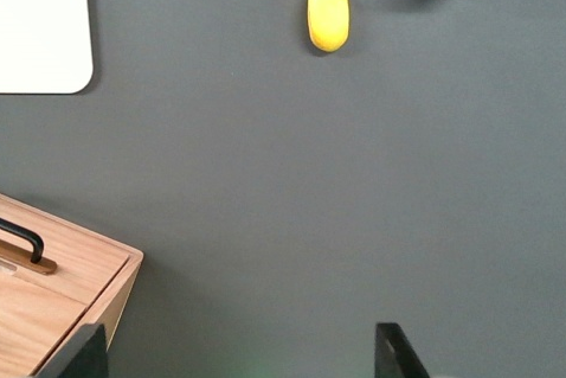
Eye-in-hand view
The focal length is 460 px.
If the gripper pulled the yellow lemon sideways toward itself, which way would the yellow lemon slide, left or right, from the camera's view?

Left.

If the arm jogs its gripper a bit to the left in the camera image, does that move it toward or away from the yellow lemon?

Away from.

